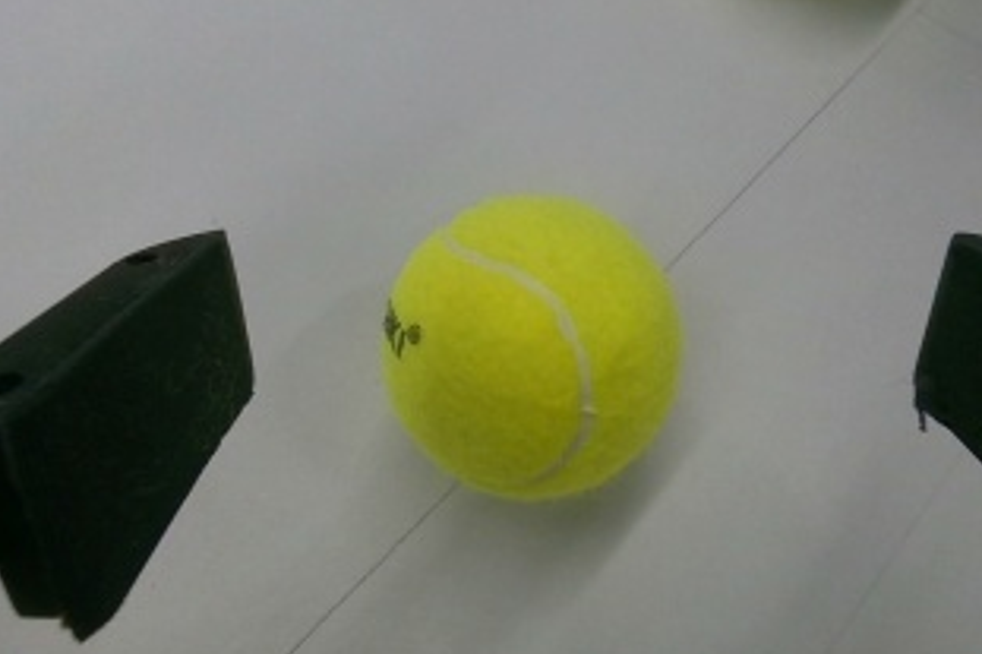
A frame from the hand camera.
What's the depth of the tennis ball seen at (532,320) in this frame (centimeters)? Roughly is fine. 13 centimeters
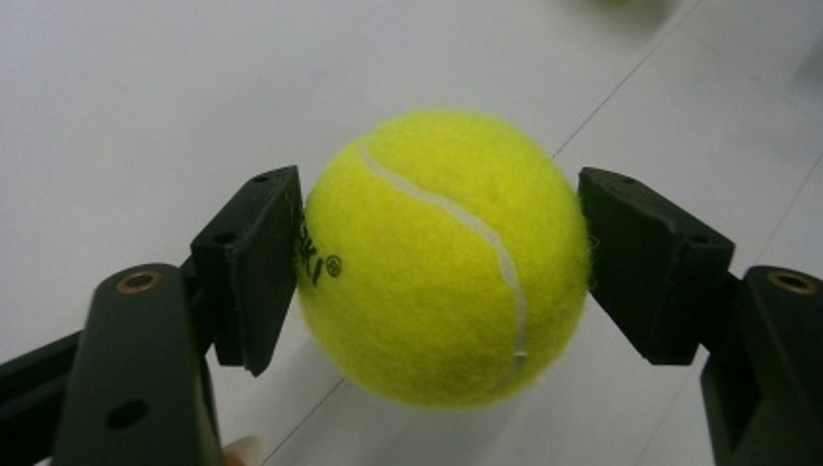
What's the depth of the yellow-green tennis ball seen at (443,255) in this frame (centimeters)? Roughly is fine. 8 centimeters
